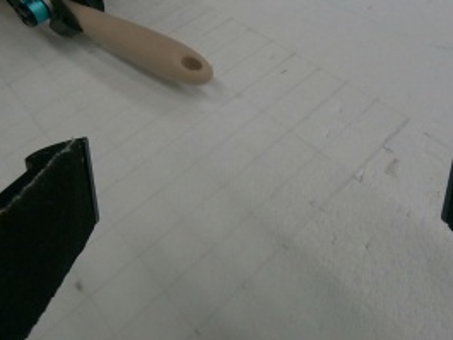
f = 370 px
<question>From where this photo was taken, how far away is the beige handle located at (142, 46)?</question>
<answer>21.3 cm</answer>
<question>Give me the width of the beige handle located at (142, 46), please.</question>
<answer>2.1 cm</answer>
